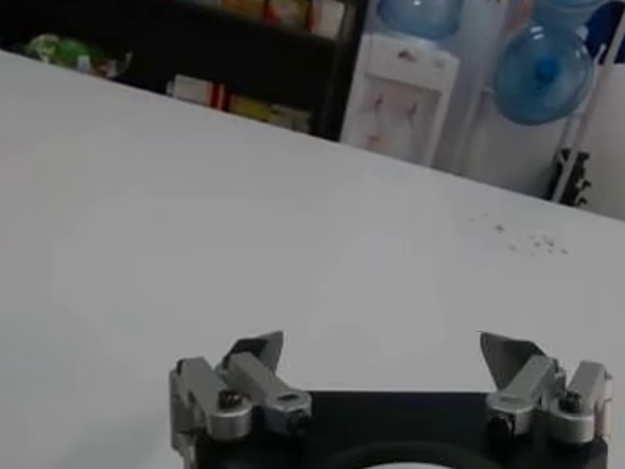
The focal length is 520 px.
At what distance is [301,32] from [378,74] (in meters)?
0.304

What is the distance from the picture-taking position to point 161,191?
1.517 ft

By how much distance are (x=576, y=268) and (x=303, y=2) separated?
4.975ft

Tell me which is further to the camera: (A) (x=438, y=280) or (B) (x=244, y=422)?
(A) (x=438, y=280)

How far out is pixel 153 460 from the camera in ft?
0.741

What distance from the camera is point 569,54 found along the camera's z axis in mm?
1330

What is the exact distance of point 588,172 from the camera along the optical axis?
1813 millimetres

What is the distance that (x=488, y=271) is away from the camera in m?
0.446

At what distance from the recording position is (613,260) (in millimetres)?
525

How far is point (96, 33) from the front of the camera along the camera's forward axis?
2010 mm

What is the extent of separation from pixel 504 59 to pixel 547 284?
1.163 meters

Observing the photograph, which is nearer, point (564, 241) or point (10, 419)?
point (10, 419)

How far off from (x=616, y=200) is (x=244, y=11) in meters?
1.490

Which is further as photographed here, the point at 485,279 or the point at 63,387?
the point at 485,279

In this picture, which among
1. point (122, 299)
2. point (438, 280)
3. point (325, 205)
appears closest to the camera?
point (122, 299)

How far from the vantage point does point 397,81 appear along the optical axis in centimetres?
148.8

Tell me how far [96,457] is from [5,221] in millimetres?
216

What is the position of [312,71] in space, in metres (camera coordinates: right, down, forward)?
(0.003, -0.583, 1.863)

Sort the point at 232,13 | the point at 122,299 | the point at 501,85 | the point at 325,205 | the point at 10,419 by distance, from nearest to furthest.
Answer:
the point at 10,419, the point at 122,299, the point at 325,205, the point at 501,85, the point at 232,13

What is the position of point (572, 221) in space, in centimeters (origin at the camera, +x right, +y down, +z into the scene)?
(31.6, -1.6, 60.8)

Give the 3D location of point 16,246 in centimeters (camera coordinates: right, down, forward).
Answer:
(-18.7, 0.7, 34.7)

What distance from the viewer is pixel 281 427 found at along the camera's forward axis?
0.149 m

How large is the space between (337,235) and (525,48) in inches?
47.64
